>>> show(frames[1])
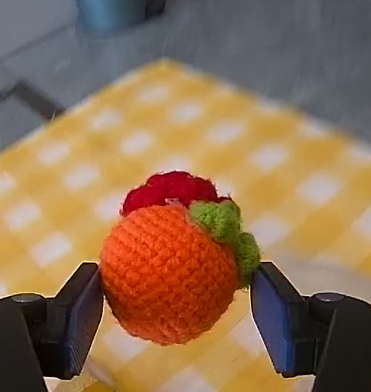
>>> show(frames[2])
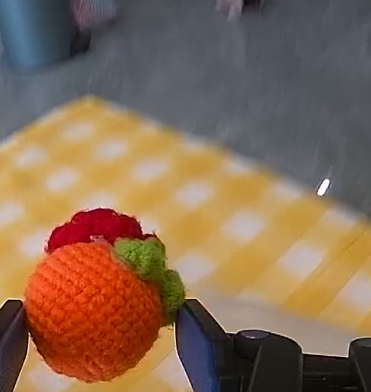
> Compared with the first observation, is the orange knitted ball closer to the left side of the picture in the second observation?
yes
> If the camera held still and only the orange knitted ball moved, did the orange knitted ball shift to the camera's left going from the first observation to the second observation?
yes
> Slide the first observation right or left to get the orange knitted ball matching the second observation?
left
